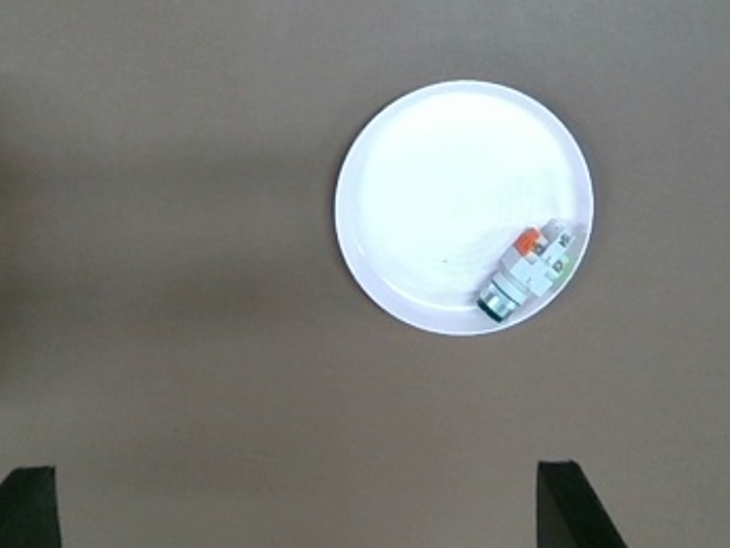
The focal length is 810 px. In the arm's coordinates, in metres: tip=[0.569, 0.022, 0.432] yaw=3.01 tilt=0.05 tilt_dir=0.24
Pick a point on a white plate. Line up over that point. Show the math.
White plate: pixel (464, 164)
Where the gripper would land: (356, 187)
Offset right in the picture ~ 0.079 m
Offset up in the picture ~ 0.015 m
Picture right, in the arm's axes = (cos(yaw), sin(yaw)) = (cos(3.01), sin(3.01)) = (-0.991, 0.131)
Picture up, in the arm's axes = (-sin(yaw), cos(yaw)) = (-0.131, -0.991)
Move = offset right * picture right + offset up * picture up = 0.079 * (-0.991, 0.131) + 0.015 * (-0.131, -0.991) = (-0.080, -0.005) m
Target = tip + move = (0.569, 0.022) + (-0.080, -0.005) = (0.489, 0.017) m
Distance to move = sqrt((-0.080)**2 + (-0.005)**2) = 0.080 m
Lined up before moving (within 0.02 m)? 0.080 >= 0.02, so no
